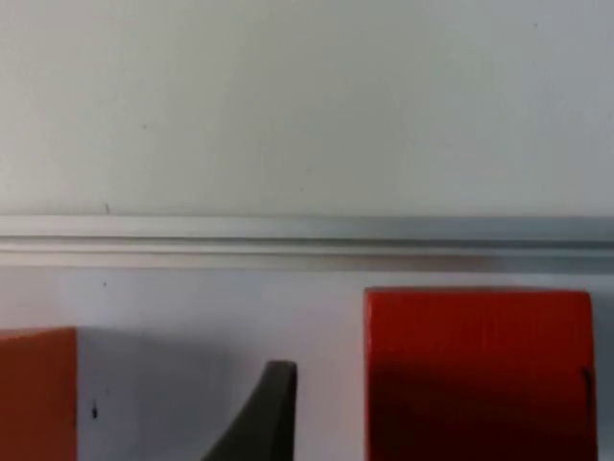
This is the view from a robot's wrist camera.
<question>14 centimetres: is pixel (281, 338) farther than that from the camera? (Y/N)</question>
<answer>Y.</answer>
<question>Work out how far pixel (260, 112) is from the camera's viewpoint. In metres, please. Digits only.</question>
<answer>0.198</answer>
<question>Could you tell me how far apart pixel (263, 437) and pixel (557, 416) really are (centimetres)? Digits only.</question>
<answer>7.4</answer>
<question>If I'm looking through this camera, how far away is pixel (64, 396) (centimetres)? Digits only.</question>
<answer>17.9</answer>
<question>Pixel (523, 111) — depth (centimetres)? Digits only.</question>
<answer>19.0</answer>
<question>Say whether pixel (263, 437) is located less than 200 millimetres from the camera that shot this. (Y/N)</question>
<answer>Y.</answer>
